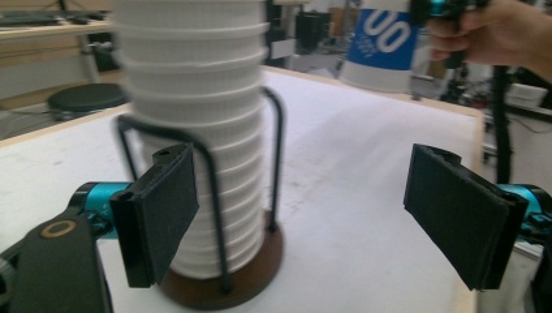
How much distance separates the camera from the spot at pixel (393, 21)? 26.4 cm
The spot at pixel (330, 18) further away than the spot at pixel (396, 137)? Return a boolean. true
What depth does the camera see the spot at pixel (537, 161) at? 169.4 cm
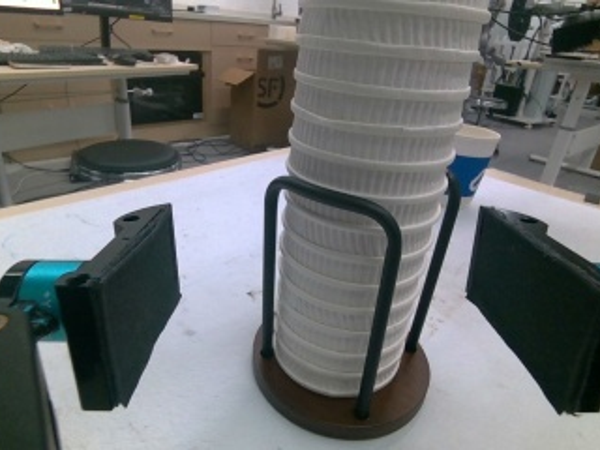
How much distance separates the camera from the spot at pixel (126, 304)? 7.5 cm
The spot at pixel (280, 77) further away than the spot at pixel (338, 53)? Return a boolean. true
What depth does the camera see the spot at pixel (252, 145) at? 274.0 cm
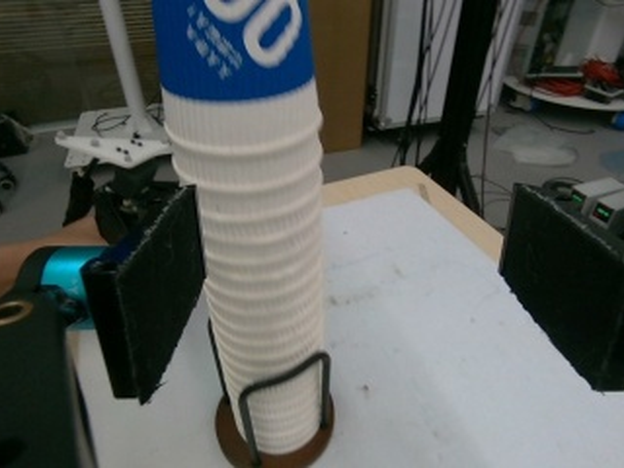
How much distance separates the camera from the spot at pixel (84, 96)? 238.0 cm
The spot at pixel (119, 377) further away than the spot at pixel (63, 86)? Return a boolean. false
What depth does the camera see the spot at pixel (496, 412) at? 38.9 cm
